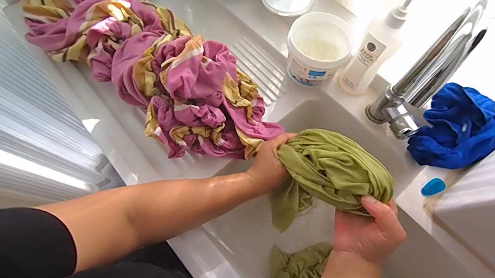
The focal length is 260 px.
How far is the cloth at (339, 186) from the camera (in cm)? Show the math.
Endpoints: (270, 193), (394, 192)
Real size ≈ 19.0 cm
Apparent size = √((394 − 270)² + (193 − 192)²) = 124 px
Depth = focal length × real size / apparent size = 260 × 19.0 / 124 = 39.8 cm
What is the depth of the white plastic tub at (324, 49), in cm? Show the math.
Endpoints: (320, 12), (320, 85)
Real size ≈ 15.3 cm
Apparent size = 85 − 12 = 73 px
Depth = focal length × real size / apparent size = 260 × 15.3 / 73 = 54.5 cm
